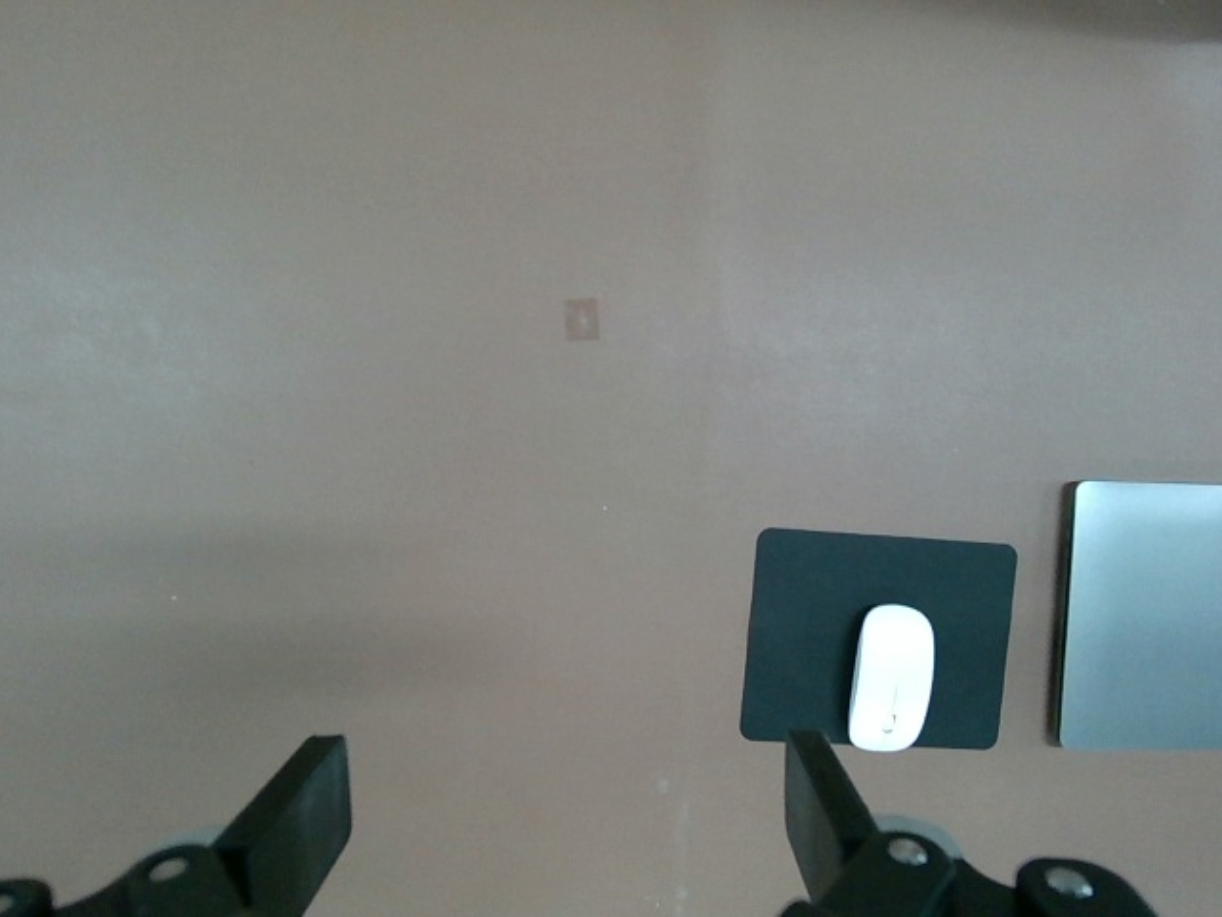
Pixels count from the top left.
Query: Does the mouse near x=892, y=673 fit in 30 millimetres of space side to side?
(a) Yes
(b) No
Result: b
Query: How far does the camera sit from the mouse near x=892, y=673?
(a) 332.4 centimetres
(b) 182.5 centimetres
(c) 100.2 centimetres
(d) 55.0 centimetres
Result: d
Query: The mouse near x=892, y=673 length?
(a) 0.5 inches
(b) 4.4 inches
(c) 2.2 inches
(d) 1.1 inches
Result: b
